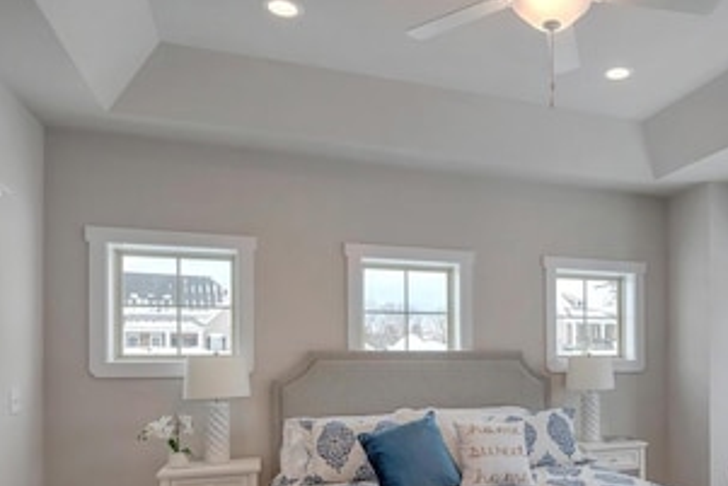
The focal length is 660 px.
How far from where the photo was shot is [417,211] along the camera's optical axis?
4.86 meters

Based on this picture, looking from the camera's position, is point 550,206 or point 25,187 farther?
point 550,206

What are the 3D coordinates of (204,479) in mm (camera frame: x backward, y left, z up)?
(-3889, 888, -1376)

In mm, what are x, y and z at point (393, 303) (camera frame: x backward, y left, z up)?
(-4810, -237, -450)

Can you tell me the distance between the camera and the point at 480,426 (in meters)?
3.54

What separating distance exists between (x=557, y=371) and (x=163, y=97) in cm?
316

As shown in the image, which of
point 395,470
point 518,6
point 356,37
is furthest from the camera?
point 356,37

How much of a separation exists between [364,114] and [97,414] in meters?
2.43

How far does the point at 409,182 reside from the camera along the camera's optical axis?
4879 mm

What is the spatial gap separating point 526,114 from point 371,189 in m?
1.18

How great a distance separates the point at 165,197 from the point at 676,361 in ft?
12.8

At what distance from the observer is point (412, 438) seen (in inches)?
131

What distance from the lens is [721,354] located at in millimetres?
4551

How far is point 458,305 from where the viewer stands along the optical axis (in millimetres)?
4829

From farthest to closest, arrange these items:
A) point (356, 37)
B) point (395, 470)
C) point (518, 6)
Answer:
point (356, 37) > point (395, 470) > point (518, 6)

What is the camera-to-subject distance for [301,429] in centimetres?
393

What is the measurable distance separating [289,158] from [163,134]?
0.75 metres

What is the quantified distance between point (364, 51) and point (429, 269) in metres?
1.62

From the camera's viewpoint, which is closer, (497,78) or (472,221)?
(497,78)

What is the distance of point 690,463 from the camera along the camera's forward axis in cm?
462

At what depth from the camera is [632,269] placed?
5.11m

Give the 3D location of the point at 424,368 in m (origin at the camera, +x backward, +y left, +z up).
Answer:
(-4.56, -0.44, -0.89)
